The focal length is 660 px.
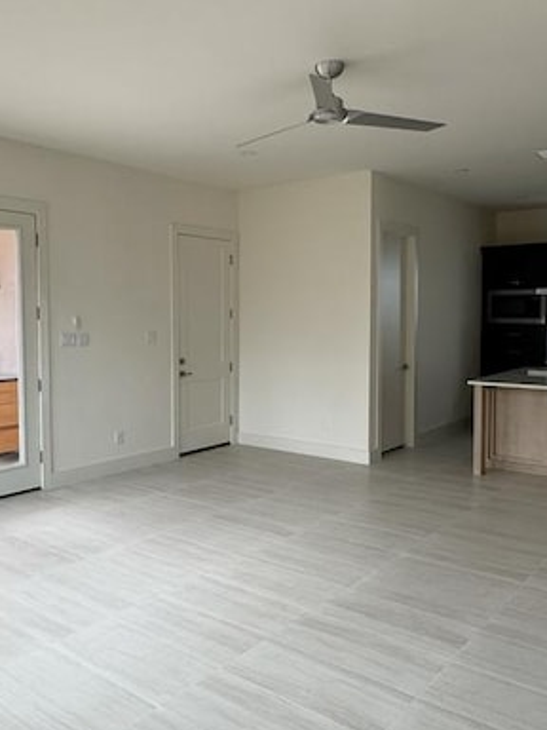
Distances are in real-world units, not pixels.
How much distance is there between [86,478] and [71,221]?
7.23 feet

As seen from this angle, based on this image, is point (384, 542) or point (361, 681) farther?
point (384, 542)

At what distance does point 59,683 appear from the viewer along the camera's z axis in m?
2.53

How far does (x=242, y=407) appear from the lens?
728 centimetres

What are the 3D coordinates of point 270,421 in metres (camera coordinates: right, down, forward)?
(-0.07, 0.59, 7.07)

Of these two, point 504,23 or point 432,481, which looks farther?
point 432,481

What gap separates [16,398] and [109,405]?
93cm

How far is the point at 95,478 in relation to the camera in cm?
568

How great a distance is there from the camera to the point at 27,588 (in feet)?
11.0

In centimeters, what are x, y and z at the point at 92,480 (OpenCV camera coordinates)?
(-161, 100, 563)

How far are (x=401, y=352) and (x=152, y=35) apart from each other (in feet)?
15.2

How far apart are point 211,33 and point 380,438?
4.43 m

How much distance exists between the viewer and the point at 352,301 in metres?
6.33

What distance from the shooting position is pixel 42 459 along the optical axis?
5225mm

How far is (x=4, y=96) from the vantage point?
3.91m

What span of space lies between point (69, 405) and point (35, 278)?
3.62 feet

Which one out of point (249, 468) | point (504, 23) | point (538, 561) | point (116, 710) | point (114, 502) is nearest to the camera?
point (116, 710)

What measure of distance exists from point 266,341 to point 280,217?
130 cm

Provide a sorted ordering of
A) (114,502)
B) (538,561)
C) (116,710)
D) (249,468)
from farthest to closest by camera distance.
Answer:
(249,468) → (114,502) → (538,561) → (116,710)

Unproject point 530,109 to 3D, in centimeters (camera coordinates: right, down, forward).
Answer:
(168, -171, 451)

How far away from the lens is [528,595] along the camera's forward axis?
352 centimetres

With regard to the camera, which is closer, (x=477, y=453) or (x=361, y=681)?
(x=361, y=681)

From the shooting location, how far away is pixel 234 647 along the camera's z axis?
9.42 ft
